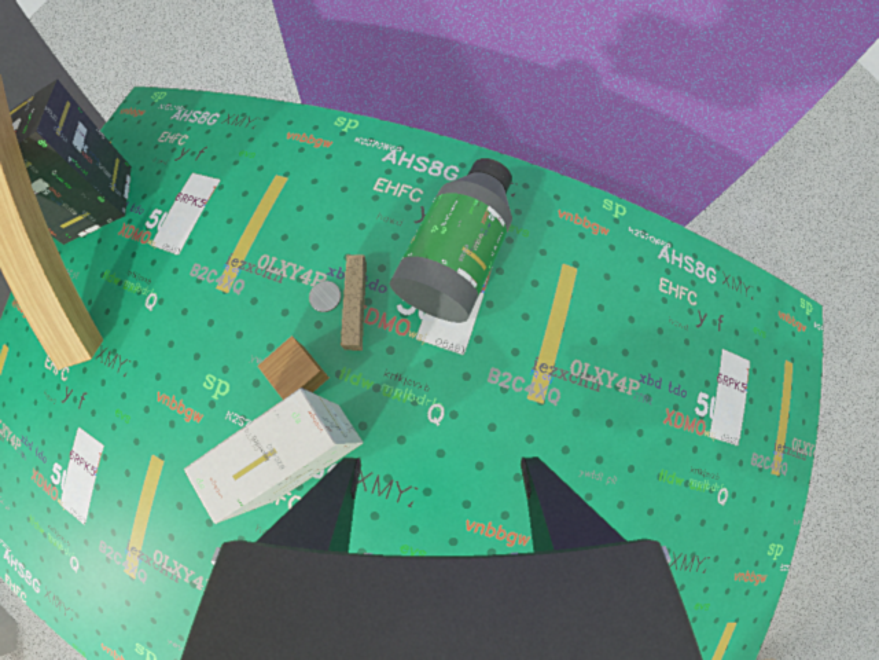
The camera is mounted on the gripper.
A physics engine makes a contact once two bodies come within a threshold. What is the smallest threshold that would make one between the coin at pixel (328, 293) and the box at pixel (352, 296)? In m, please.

0.005

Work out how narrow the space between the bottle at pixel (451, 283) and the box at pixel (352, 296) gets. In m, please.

0.020

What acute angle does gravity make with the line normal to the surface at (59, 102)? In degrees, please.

90

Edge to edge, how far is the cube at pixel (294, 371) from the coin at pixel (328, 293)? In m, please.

0.026

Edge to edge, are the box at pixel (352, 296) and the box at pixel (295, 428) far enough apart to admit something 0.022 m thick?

Yes

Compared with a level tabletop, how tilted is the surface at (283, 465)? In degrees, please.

0

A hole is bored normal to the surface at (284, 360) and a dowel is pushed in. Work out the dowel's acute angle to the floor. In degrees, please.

90

